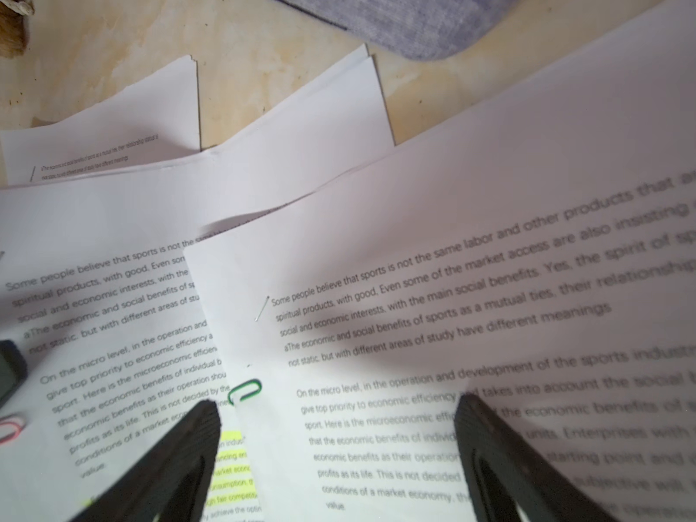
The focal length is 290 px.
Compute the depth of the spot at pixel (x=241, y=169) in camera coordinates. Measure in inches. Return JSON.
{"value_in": 5.3}
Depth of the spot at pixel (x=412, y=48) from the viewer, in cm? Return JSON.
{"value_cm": 8.8}
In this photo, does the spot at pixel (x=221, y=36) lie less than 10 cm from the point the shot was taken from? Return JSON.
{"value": false}
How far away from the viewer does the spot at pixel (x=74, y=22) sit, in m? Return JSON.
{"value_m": 0.192}
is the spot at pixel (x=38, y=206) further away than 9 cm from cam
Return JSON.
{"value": true}
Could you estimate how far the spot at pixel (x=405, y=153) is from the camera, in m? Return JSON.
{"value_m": 0.103}
